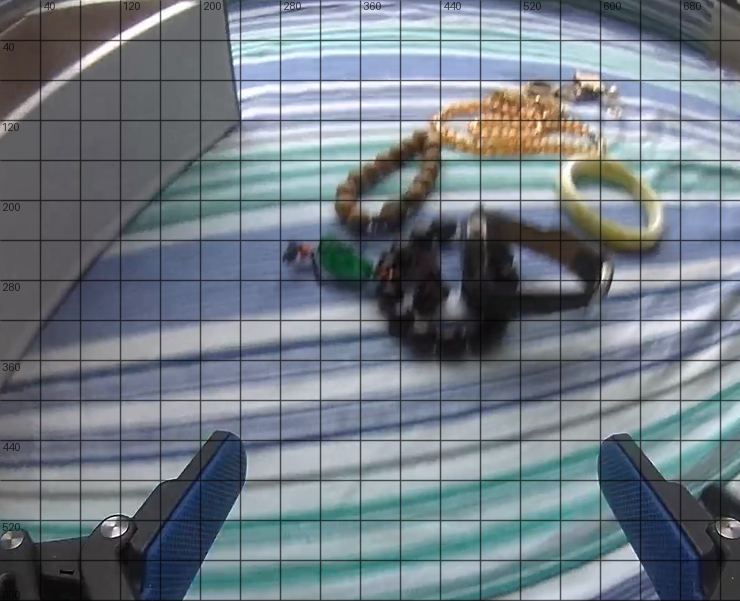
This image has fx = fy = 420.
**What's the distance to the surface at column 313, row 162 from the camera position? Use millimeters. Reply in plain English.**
241 millimeters from the camera.

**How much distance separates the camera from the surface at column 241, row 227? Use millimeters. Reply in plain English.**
Estimated at 213 millimeters.

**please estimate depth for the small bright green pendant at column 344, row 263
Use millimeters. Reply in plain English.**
I'd say 196 millimeters.

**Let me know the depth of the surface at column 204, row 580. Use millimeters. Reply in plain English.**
The depth is 125 millimeters.

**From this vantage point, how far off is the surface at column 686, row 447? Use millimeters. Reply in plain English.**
Depth: 151 millimeters.

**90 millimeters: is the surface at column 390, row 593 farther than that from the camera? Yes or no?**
yes

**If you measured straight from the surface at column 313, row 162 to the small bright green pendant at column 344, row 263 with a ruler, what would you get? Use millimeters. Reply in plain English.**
81 millimeters or so.

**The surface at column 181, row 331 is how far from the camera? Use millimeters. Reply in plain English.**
Close to 180 millimeters.

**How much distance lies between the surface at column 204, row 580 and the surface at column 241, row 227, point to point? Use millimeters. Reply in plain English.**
About 165 millimeters, straight-line.

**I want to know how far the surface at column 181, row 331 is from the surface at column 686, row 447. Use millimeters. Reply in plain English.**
~242 millimeters

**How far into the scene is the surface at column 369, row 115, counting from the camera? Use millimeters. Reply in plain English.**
Somewhere near 270 millimeters.

